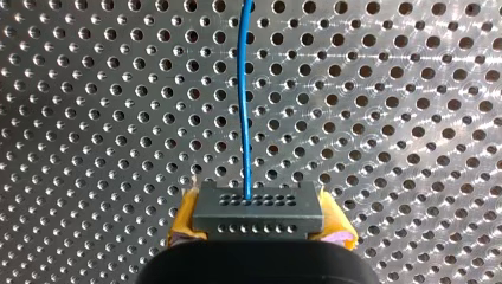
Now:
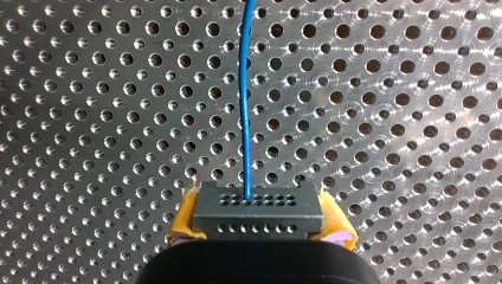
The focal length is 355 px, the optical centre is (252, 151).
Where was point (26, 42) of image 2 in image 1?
[46, 47]
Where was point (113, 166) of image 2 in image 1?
[123, 163]
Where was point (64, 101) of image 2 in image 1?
[79, 101]
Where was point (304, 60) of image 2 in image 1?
[303, 66]
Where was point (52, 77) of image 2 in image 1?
[68, 79]
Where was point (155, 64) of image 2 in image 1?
[165, 68]
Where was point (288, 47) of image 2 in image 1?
[288, 54]
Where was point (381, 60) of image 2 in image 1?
[373, 66]
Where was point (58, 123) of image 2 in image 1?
[72, 122]
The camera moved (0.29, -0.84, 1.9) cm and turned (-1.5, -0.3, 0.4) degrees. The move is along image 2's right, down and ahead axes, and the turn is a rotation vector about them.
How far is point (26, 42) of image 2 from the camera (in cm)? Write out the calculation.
Match in image 1: (46, 47)
Lens distortion: small
Corrected for the turn = (46, 47) rotated by (1.5, 0.3, -0.4) degrees = (46, 39)
Shift in x = 46 - 26 = 20 px
Pixels from centre = 46 - 252 = -206 px
Depth = (focal length · move right - pixels from centre · move ahead) / shift = (355 · 0.29 - (-206) · 1.9) / 20 = (102.95 - (-391.4)) / 20 = 494.35 / 20 = 24.7 cm
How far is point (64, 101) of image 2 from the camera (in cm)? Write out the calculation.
Match in image 1: (79, 101)
Lens distortion: small
Corrected for the turn = (79, 101) rotated by (1.5, 0.3, -0.4) degrees = (80, 93)
Shift in x = 80 - 64 = 16 px
Pixels from centre = 80 - 252 = -172 px
Depth = (focal length · move right - pixels from centre · move ahead) / shift = (355 · 0.29 - (-172) · 1.9) / 16 = (102.95 - (-326.8)) / 16 = 429.75 / 16 = 26.9 cm
